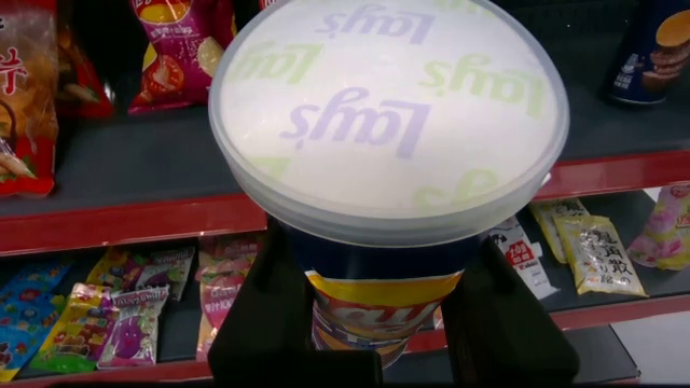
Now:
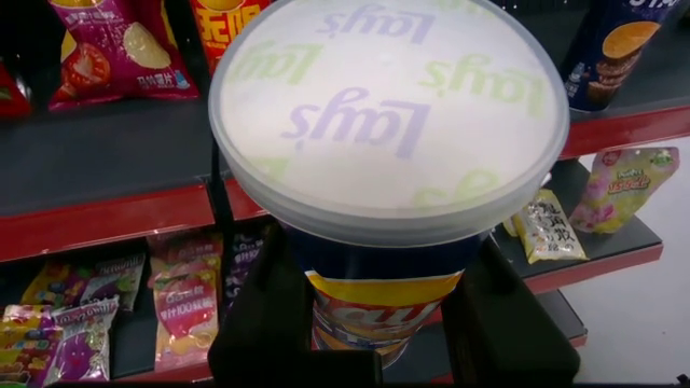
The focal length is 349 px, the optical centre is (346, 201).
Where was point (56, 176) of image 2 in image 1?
[132, 174]
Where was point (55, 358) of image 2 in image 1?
[111, 336]
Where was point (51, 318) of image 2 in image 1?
[110, 299]
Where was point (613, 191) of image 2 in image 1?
[682, 225]
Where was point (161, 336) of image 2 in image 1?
[203, 328]
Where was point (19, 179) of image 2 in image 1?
[102, 175]
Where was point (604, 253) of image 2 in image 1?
[666, 292]
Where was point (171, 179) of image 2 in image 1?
[232, 184]
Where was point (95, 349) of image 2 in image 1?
[145, 333]
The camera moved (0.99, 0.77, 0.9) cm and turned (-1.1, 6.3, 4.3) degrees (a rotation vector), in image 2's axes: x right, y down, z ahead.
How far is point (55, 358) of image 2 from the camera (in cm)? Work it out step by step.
Same point in image 1: (111, 336)
Lens distortion: small
Corrected for the turn = (111, 336) rotated by (1.1, -6.3, -4.3) degrees = (65, 359)
Disparity in x = 65 - 55 = 10 px
Pixels from centre = 65 - 346 = -281 px
Depth = (focal length * move right - pixels from centre * move ahead) / disparity = (349 * 0.99 - (-281) * 0.9) / 10 = (345.51 - (-252.9)) / 10 = 598.41 / 10 = 59.8 cm
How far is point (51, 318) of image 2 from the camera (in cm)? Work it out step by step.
Same point in image 1: (110, 299)
Lens distortion: small
Corrected for the turn = (110, 299) rotated by (1.1, -6.3, -4.3) degrees = (60, 320)
Disparity in x = 60 - 51 = 9 px, too small to triangulate
Depth ~ 63.1 cm
